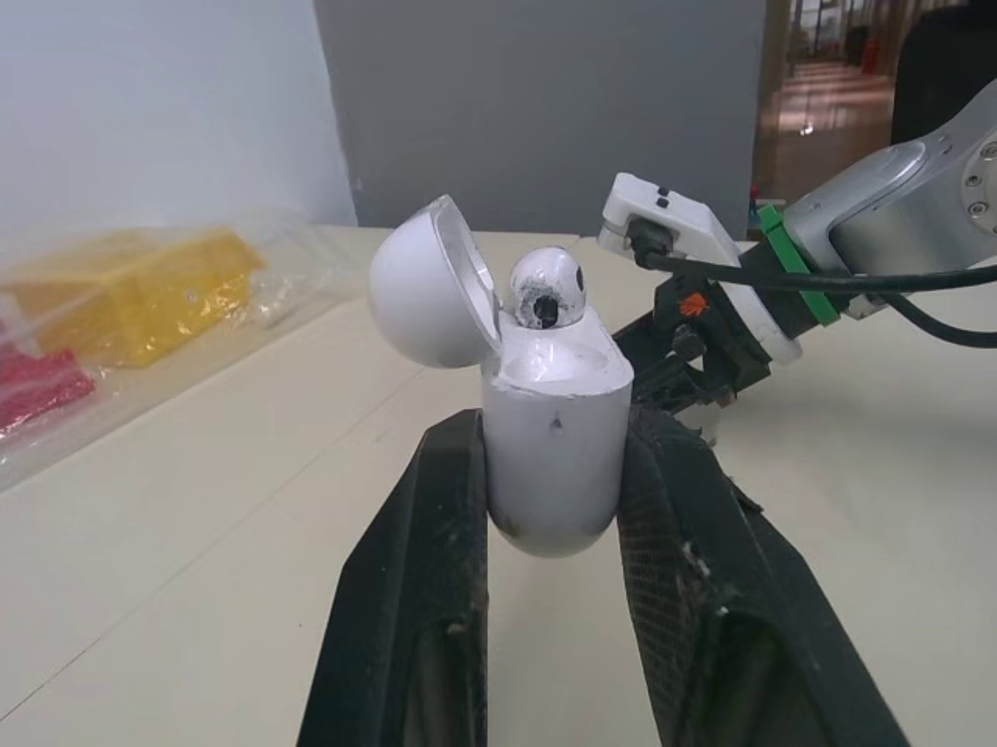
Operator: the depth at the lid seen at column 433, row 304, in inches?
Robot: 3.0in
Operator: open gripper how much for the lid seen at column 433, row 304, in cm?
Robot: 1.6cm
